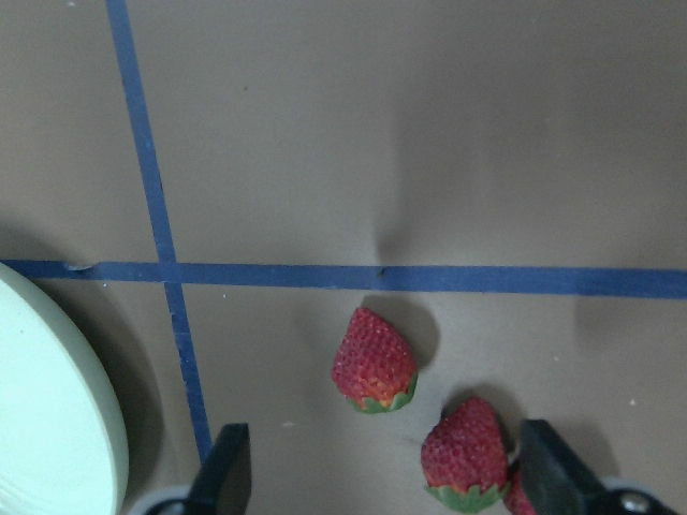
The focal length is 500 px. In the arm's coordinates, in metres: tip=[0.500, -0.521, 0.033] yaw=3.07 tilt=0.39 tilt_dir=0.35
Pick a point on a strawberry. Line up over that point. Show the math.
Strawberry: pixel (376, 369)
Spot straight below the gripper: (400, 403)
Error right in the image ≈ -0.008 m
Error up in the image ≈ 0.013 m
Image right, in the arm's axes = (cos(yaw), sin(yaw)) = (cos(3.07), sin(3.07)) = (-0.997, 0.072)
Image up, in the arm's axes = (-sin(yaw), cos(yaw)) = (-0.072, -0.997)
Move = error right × image right + error up × image up = -0.008 × (-0.997, 0.072) + 0.013 × (-0.072, -0.997) = (0.007, -0.014) m
Target = tip + move = (0.500, -0.521) + (0.007, -0.014) = (0.507, -0.535) m
Length of the move = √(0.007² + (-0.014)²) = 0.016 m
Lined up before the move (within 0.02 m)? 0.016 < 0.02, so yes
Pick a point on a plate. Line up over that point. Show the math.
Plate: pixel (62, 435)
Spot straight below the gripper: (400, 403)
Error right in the image ≈ -0.198 m
Error up in the image ≈ -0.065 m
Image right, in the arm's axes = (cos(yaw), sin(yaw)) = (cos(3.07), sin(3.07)) = (-0.997, 0.072)
Image up, in the arm's axes = (-sin(yaw), cos(yaw)) = (-0.072, -0.997)
Move = error right × image right + error up × image up = -0.198 × (-0.997, 0.072) + (-0.065) × (-0.072, -0.997) = (0.202, 0.051) m
Target = tip + move = (0.500, -0.521) + (0.202, 0.051) = (0.702, -0.470) m
Length of the move = √(0.202² + 0.051²) = 0.208 m
Lined up before the move (within 0.02 m)? 0.208 ≥ 0.02, so no
